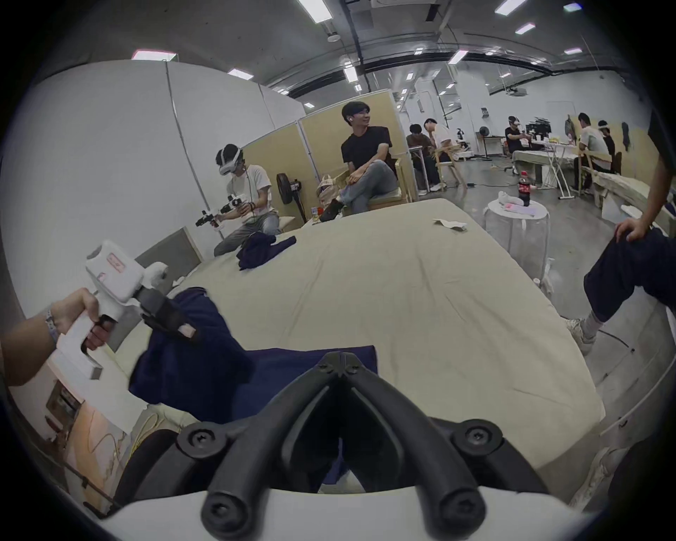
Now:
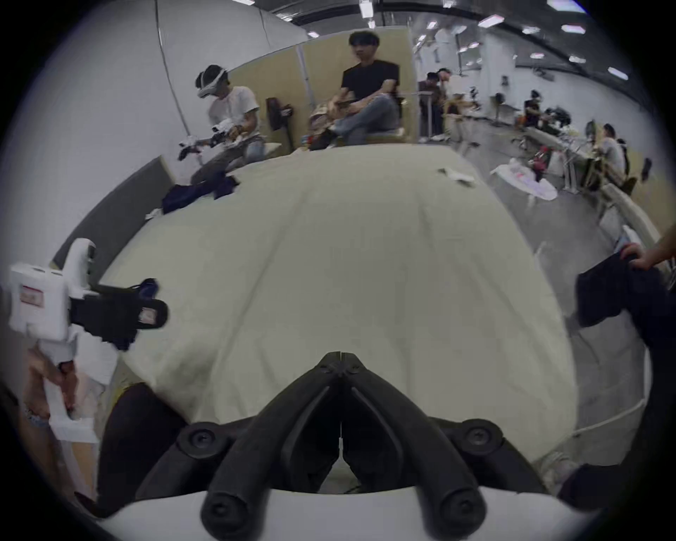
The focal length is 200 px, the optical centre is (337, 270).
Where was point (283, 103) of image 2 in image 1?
[291, 178]
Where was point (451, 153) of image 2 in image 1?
[445, 202]
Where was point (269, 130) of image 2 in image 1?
[281, 204]
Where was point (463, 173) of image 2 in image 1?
[457, 220]
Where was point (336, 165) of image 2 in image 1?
[345, 233]
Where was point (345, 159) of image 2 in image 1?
[352, 227]
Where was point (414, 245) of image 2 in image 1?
[417, 293]
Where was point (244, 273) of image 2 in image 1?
[274, 332]
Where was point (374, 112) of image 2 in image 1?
[373, 178]
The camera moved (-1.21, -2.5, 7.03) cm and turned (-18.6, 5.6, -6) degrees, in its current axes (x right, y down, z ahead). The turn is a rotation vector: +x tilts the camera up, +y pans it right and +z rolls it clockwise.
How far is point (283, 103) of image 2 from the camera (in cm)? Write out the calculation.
In image 1: (291, 178)
Lens distortion: too large to triangulate
Estimated depth ≈ 147.4 cm
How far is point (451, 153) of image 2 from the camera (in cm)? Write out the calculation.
In image 1: (445, 202)
Lens distortion: too large to triangulate
Estimated depth ≈ 73.0 cm
